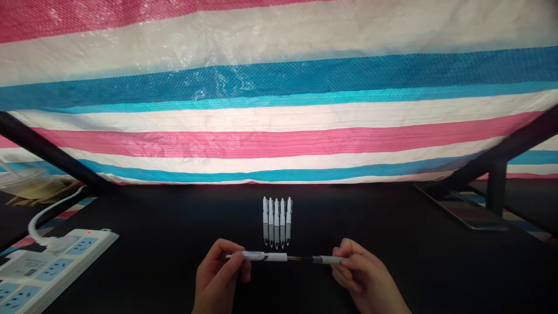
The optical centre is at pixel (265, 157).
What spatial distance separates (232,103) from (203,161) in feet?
0.57

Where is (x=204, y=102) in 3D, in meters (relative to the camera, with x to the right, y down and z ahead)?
(-0.097, -0.116, 0.218)

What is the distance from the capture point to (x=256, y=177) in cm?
35.2

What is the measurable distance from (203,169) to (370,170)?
0.41m

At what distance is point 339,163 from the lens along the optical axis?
0.31 metres

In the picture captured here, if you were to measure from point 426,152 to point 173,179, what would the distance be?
63.0 centimetres

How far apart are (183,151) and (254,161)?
15.9 centimetres

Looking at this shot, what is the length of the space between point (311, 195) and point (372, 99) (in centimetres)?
51.9

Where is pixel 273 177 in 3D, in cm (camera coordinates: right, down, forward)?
(2.0, 7.0, 34.8)

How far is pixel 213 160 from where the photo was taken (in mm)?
297

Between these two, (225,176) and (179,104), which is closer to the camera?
(179,104)

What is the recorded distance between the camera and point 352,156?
11.57 inches

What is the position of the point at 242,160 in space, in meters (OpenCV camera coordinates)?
(-0.049, 0.012, 0.291)

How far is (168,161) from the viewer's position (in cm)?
30.9

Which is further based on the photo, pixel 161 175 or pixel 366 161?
pixel 161 175

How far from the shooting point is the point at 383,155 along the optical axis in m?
0.30

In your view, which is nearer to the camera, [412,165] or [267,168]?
[267,168]

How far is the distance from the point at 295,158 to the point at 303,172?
7.4 centimetres

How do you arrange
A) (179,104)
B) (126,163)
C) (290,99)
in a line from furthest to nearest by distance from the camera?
(126,163)
(179,104)
(290,99)

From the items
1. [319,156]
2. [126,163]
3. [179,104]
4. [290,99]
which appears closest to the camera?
[290,99]

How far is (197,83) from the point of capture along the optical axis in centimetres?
18.9

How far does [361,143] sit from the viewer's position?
272 millimetres

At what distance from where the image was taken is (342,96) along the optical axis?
20.3 cm
